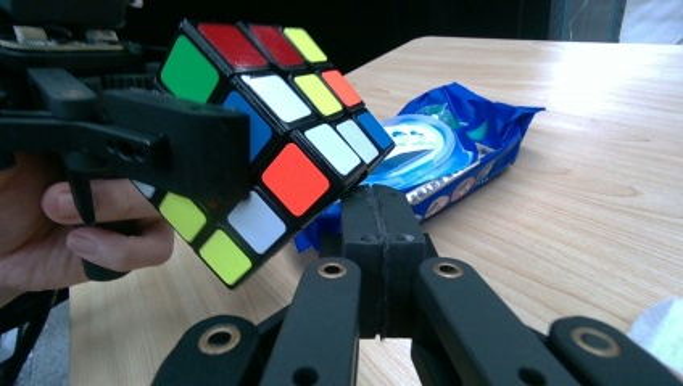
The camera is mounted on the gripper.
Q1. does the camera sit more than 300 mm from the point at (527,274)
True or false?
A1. False.

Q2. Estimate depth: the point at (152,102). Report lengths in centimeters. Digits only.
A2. 8.3

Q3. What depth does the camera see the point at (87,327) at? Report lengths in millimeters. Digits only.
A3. 265

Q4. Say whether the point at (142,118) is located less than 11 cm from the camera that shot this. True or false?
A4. True.

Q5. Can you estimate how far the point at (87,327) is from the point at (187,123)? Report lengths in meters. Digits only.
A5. 0.271

